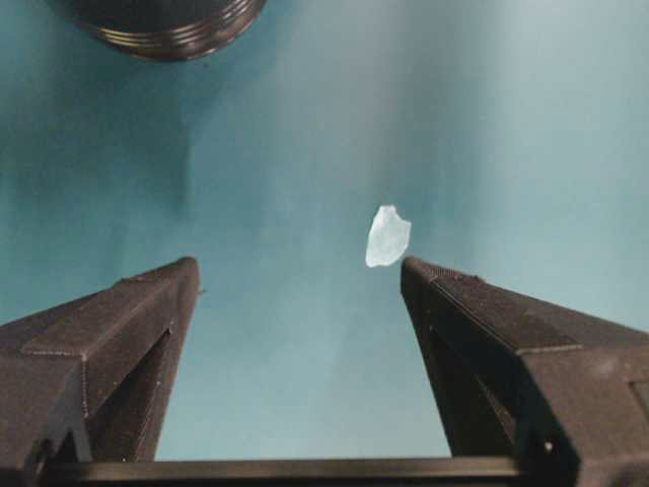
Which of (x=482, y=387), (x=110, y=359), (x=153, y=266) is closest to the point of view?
(x=110, y=359)

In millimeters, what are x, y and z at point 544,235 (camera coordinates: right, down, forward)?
(68, -1, 189)

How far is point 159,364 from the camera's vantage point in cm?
13.7

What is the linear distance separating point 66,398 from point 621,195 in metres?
0.16

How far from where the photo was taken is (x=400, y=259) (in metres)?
0.19

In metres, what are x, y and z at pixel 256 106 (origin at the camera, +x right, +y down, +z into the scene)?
(-0.016, -0.039, 0.187)

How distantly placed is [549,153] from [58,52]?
0.478 feet

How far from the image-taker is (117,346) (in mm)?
108

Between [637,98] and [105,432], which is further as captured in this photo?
[637,98]

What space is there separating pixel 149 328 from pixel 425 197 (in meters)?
0.10

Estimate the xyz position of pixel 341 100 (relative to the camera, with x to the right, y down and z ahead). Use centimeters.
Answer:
(0.8, -4.0, 18.8)

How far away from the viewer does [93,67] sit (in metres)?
0.19

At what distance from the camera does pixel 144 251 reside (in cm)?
18.5

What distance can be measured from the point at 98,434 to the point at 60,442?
0.118 ft

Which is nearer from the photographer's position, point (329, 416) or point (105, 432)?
point (105, 432)

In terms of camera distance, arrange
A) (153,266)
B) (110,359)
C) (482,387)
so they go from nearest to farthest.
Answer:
(110,359) → (482,387) → (153,266)

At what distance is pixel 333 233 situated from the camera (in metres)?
0.19

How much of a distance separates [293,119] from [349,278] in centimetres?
4.9

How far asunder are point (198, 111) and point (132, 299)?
80 millimetres

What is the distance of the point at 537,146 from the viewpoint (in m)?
0.19

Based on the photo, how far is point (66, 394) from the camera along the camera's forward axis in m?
0.09

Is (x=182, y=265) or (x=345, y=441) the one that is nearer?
(x=182, y=265)

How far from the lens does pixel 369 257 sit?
0.613 feet
